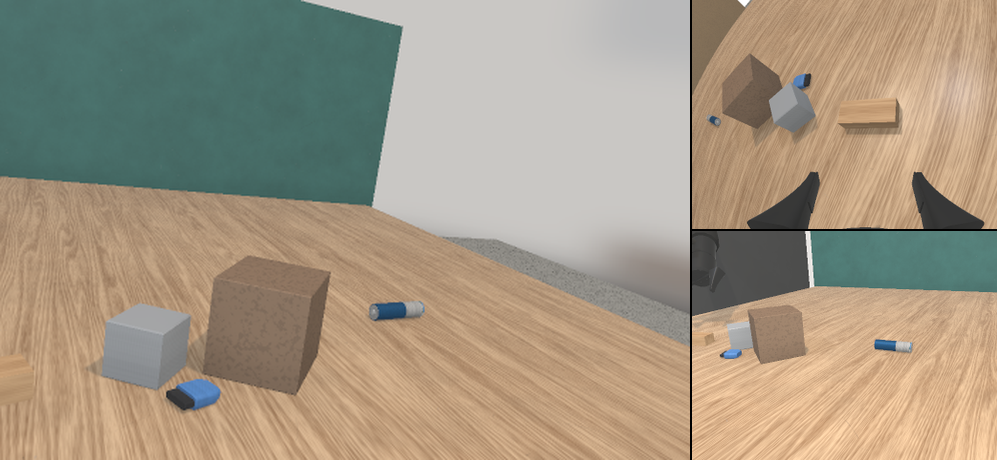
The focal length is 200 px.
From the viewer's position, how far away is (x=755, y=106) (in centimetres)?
29.0

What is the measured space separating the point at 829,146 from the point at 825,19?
0.263m

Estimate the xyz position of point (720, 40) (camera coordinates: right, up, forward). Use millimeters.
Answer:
(-999, 596, 1284)

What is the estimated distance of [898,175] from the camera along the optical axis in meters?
0.196

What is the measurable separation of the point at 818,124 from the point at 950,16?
258 millimetres

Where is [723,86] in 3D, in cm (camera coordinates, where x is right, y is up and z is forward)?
(-21.1, 5.2, 29.7)

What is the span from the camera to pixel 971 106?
18.7 centimetres

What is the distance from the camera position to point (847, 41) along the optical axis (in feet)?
1.020

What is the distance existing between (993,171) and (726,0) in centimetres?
181.1

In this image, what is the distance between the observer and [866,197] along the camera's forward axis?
0.665 ft

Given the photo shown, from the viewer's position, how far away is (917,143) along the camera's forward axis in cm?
20.1

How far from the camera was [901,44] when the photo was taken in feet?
0.857

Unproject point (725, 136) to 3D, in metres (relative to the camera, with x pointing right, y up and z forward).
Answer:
(-0.263, -0.045, 0.377)

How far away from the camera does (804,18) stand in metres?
0.406

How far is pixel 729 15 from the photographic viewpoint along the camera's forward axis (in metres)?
1.269

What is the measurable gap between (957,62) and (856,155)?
17.2 cm

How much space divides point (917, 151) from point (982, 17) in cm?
23.0
